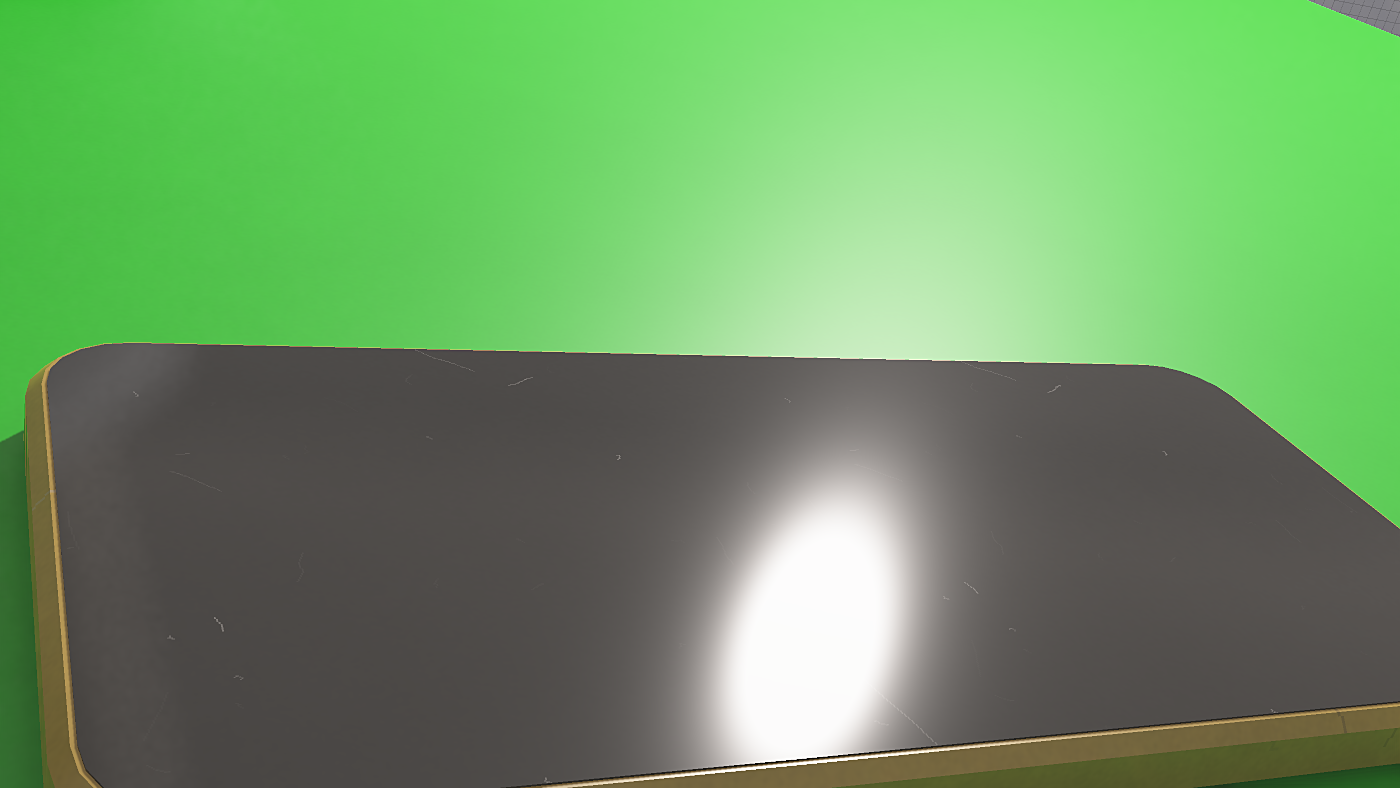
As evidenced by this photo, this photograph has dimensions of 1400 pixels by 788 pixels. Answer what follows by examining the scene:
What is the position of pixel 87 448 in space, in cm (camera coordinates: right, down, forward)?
(-5.8, 0.5, 15.4)

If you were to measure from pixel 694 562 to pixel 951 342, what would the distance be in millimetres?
97

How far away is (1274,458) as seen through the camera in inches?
8.35

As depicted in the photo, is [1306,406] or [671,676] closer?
[671,676]

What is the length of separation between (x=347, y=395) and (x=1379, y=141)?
346 mm

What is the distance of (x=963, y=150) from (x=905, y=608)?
0.196 metres

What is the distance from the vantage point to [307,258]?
0.728 feet

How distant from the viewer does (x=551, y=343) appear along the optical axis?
21.5 centimetres

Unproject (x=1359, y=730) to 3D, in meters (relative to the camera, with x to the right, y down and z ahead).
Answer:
(0.066, 0.034, 0.162)

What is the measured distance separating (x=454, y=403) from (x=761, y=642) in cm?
4.8

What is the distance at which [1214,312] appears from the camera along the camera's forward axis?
28.3 cm

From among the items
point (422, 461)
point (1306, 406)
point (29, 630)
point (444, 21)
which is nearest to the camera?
point (29, 630)

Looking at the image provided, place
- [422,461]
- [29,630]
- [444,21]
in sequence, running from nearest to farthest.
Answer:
[29,630] → [422,461] → [444,21]

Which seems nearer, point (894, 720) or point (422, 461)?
point (894, 720)

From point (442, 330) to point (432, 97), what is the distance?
0.096 meters

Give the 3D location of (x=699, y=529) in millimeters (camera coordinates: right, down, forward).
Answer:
(0, 14, 165)

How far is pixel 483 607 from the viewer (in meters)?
0.145

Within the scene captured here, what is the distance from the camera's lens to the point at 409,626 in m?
0.140

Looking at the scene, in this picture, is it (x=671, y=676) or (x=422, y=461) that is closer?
(x=671, y=676)

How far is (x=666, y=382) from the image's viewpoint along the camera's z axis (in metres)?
0.193

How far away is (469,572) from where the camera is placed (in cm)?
15.0

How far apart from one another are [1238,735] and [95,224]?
0.514ft

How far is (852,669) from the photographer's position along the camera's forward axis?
0.149 m
